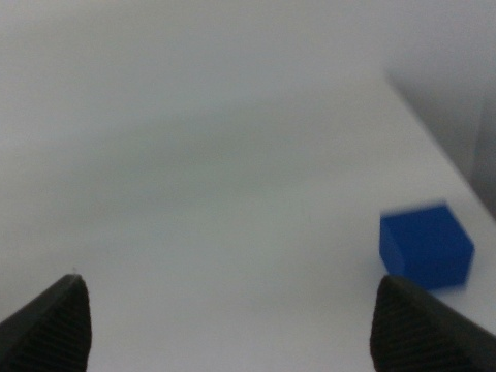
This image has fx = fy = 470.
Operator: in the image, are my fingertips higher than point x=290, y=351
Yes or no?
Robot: Yes.
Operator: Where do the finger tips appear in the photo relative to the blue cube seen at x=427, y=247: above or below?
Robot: Below.
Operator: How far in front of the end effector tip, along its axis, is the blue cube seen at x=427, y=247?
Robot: Approx. 18.9 centimetres.
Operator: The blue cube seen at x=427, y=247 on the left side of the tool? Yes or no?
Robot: No.
